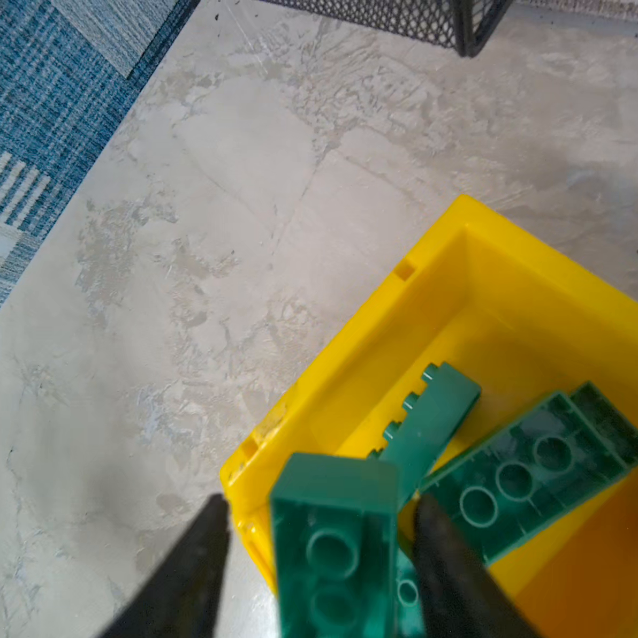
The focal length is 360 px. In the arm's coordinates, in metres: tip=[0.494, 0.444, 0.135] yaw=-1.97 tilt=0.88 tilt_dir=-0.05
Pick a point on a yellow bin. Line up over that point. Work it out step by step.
Yellow bin: pixel (592, 295)
Where the gripper would land: (316, 523)
Error right in the picture ≈ 0.081 m
Error up in the picture ≈ 0.058 m
Picture right, in the arm's axes = (cos(yaw), sin(yaw)) = (cos(-1.97), sin(-1.97)) = (-0.389, -0.921)
Picture up, in the arm's axes = (-sin(yaw), cos(yaw)) = (0.921, -0.389)
Move = error right · picture right + error up · picture up = 0.081 · (-0.389, -0.921) + 0.058 · (0.921, -0.389) = (0.022, -0.097) m
Goal = tip + move = (0.494, 0.444) + (0.022, -0.097) = (0.516, 0.347) m
Length of the move = √(0.022² + (-0.097)²) = 0.099 m
Already lined up (within 0.02 m)? 0.099 ≥ 0.02, so no
